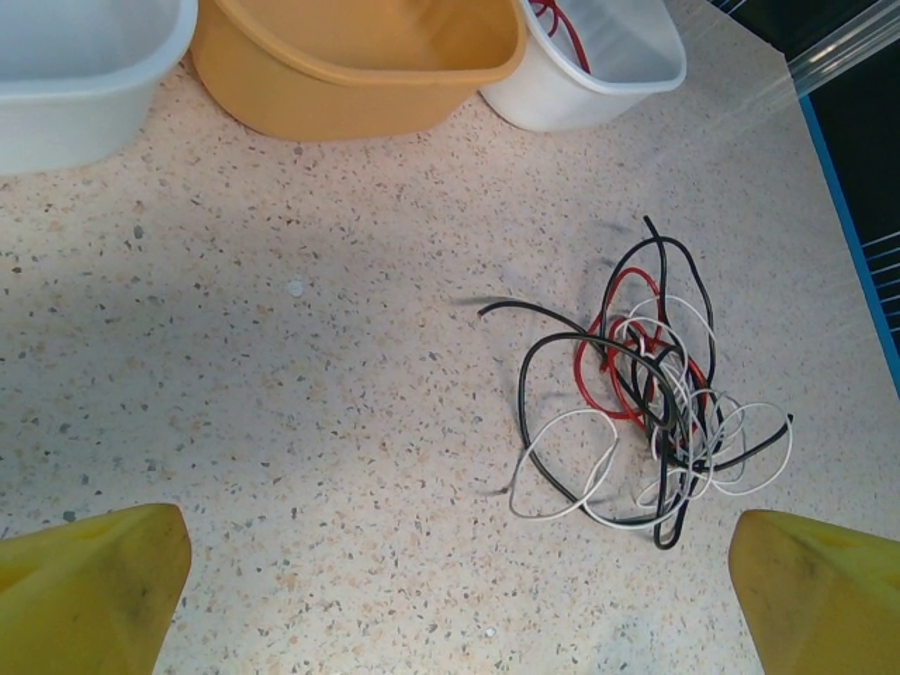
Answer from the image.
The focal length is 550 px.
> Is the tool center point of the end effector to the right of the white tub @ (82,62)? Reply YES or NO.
YES
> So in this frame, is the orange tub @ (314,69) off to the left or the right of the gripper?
left
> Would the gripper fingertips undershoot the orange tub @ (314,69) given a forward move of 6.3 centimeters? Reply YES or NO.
YES
